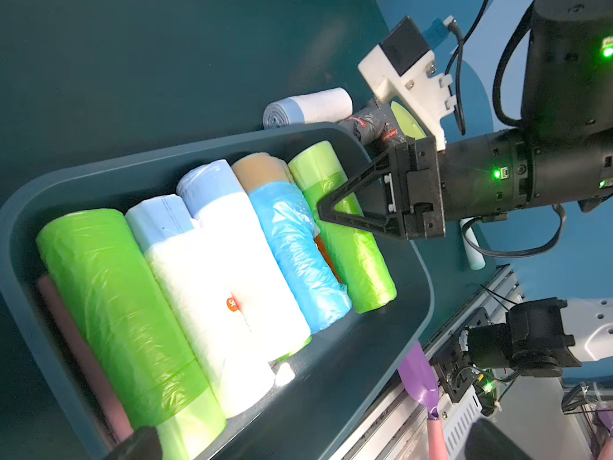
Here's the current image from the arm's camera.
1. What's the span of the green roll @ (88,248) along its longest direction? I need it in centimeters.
14.2
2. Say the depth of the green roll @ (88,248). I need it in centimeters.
16.6
